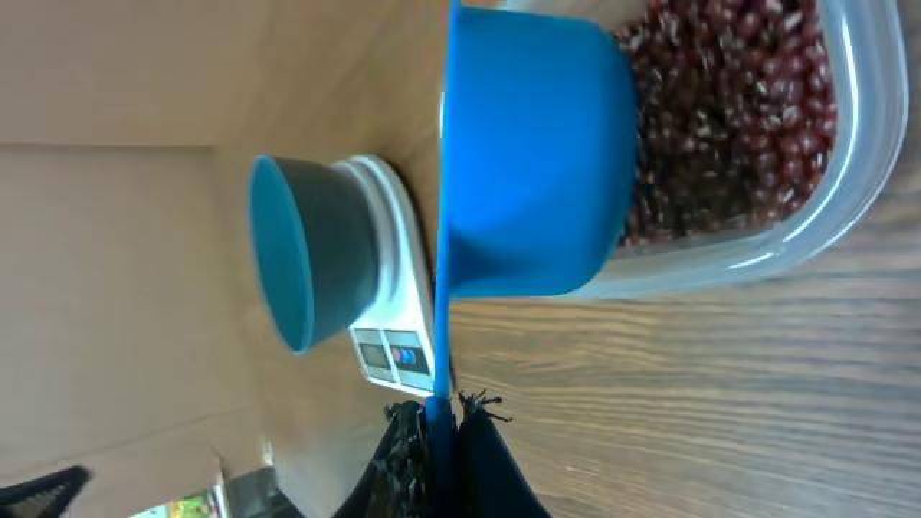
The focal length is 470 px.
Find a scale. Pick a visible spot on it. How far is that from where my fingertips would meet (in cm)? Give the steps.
Where the fingertips would meet: at (455, 428), depth ≈ 9.5 cm
Scale: at (392, 330), depth ≈ 42.3 cm
Ahead = object depth − fingertip depth = 42.3 − 9.5 = 32.8 cm
Right of the fingertips ≈ -5.8 cm
Down from the fingertips ≈ 3.2 cm
Straight-line distance = √(ahead² + right² + down²) = √(32.8² + (-5.8)² + 3.2²) = 33.5 cm
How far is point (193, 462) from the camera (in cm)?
104.8
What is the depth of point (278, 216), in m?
0.456
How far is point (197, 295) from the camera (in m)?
1.078
